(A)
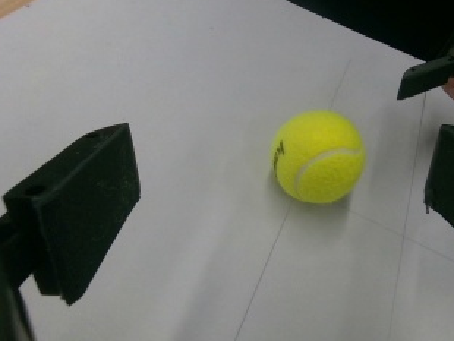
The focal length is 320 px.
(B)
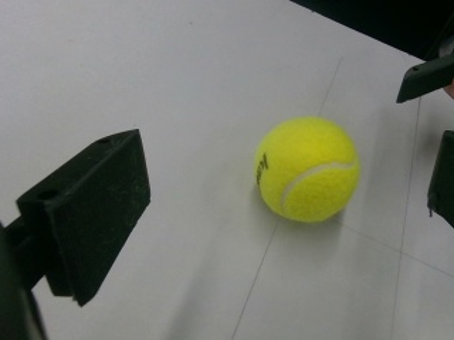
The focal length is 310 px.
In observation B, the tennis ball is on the right.
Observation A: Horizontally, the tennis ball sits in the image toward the right.
